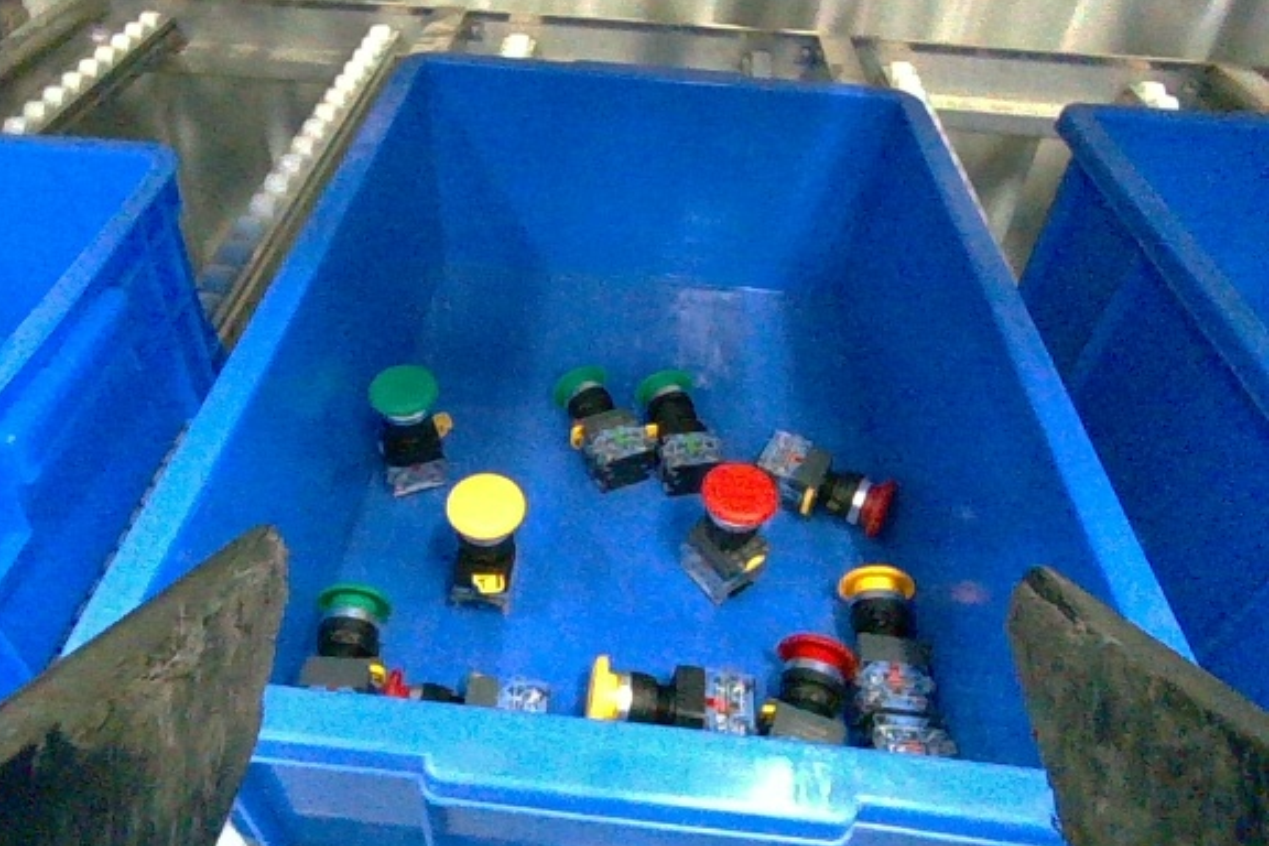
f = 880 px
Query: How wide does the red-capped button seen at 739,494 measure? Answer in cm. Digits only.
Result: 4.0
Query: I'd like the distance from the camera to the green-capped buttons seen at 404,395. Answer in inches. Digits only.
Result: 20.1
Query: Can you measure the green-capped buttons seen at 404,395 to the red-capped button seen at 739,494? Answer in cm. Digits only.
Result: 19.8
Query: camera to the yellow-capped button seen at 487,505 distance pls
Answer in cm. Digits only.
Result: 45.3
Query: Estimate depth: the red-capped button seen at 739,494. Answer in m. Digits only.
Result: 0.455
